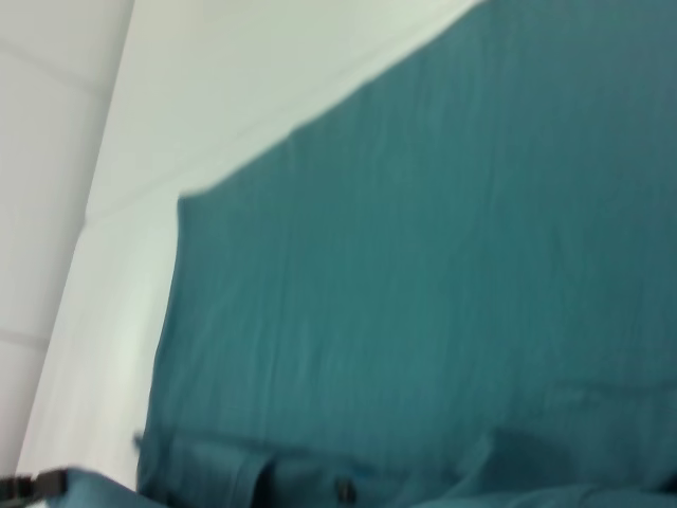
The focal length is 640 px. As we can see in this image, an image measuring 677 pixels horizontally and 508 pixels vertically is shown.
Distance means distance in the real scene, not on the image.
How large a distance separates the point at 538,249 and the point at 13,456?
81.3 centimetres

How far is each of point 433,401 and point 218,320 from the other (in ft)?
0.85

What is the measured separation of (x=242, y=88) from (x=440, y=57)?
11.26 inches

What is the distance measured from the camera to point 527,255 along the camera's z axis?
0.33m

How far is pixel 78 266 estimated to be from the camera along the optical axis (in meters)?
0.89

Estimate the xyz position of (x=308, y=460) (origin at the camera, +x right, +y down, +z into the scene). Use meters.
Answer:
(-0.023, 0.131, 0.413)

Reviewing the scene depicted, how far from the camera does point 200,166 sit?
684 millimetres

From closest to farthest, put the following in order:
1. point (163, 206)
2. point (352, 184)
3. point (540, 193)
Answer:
point (540, 193), point (352, 184), point (163, 206)

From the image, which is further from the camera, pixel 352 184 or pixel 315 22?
pixel 315 22

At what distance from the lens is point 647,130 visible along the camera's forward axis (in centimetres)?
30.3

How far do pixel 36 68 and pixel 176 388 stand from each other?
0.64m

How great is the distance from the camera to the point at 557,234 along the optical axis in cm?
32.2

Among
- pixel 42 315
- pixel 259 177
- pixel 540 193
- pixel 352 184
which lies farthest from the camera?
pixel 42 315

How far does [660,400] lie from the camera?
0.27 meters

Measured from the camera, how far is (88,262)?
2.835ft

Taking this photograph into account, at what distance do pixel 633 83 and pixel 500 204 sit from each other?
88mm

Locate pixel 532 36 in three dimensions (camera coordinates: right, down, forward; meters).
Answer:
(0.110, -0.129, 0.378)

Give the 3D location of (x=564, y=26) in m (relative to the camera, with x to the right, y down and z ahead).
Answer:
(0.123, -0.129, 0.362)

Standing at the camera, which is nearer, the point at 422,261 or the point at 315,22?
the point at 422,261

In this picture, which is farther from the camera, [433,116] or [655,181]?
[433,116]

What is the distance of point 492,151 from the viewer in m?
0.38

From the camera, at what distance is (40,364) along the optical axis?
0.91m

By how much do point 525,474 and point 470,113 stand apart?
0.21m
